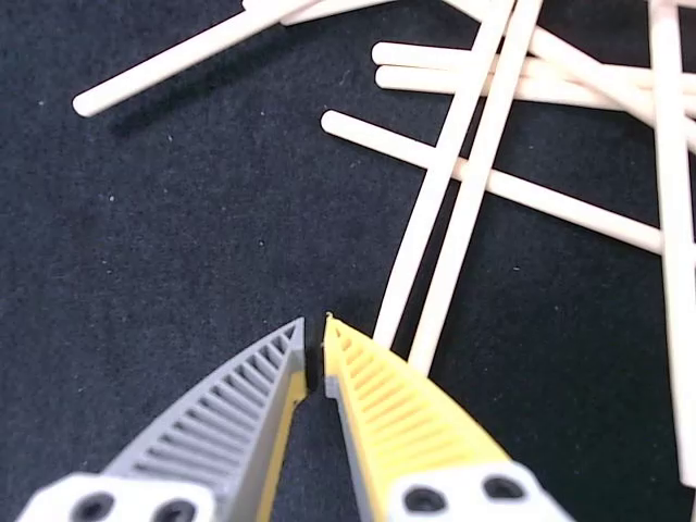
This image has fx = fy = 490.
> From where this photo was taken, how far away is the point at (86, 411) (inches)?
5.6
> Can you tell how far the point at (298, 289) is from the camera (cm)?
13.7
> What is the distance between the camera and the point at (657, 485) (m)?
0.123
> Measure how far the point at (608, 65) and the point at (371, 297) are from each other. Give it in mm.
85
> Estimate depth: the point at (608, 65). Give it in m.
0.127
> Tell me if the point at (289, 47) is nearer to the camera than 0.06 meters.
Nope.
